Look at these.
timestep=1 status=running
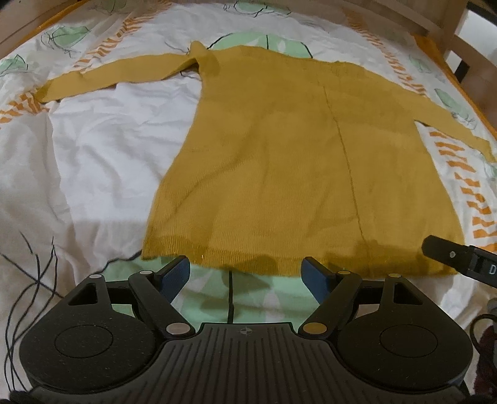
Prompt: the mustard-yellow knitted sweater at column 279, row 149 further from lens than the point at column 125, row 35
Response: no

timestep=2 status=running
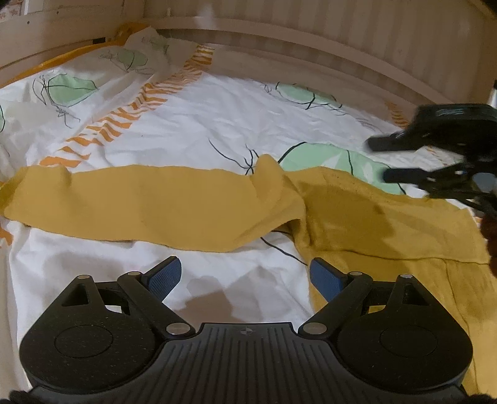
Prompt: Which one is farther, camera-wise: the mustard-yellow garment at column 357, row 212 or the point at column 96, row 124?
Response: point at column 96, row 124

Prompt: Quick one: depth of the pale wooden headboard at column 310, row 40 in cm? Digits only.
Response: 73.4

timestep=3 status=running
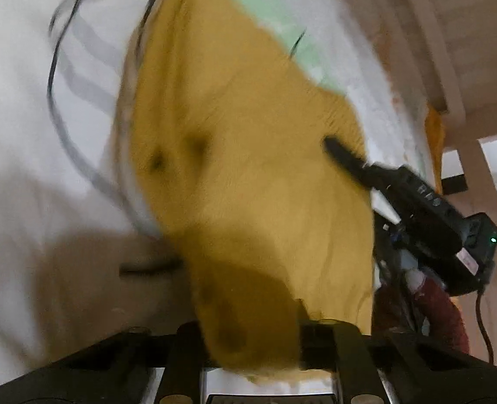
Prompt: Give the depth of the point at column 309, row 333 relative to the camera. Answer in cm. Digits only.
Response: 9.5

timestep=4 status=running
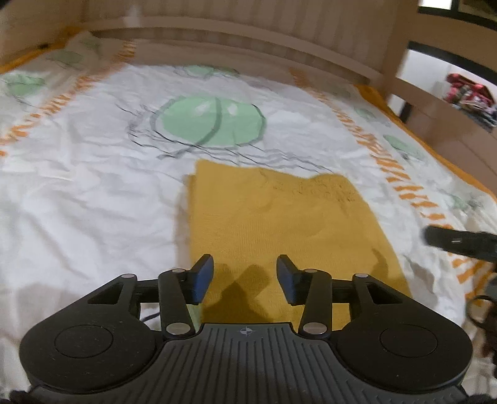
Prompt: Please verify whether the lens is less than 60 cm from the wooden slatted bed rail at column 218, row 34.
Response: no

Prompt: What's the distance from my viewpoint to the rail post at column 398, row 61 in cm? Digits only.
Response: 81.8

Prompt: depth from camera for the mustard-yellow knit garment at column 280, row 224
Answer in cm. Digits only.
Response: 20.2

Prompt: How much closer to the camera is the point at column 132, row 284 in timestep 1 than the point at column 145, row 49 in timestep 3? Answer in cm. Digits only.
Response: 4.3

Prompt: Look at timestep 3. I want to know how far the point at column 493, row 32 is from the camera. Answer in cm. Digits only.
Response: 73.8

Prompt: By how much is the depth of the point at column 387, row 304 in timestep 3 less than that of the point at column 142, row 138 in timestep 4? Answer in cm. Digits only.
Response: 4.2

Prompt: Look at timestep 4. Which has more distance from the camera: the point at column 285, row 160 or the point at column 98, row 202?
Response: point at column 285, row 160

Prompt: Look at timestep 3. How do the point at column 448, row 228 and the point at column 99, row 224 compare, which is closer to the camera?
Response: point at column 99, row 224

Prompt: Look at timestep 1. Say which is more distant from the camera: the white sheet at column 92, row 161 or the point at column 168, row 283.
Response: white sheet at column 92, row 161

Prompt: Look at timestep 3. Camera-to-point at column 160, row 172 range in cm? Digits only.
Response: 10.8

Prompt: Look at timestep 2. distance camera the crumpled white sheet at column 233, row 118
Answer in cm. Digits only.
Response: 39.6

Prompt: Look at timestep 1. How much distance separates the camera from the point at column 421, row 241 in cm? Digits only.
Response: 19.5

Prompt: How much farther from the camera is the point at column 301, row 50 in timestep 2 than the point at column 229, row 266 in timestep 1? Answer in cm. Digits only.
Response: 61.8

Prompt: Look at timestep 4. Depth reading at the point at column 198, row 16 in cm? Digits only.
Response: 78.5

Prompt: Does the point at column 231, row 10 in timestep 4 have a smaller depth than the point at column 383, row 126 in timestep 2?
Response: no

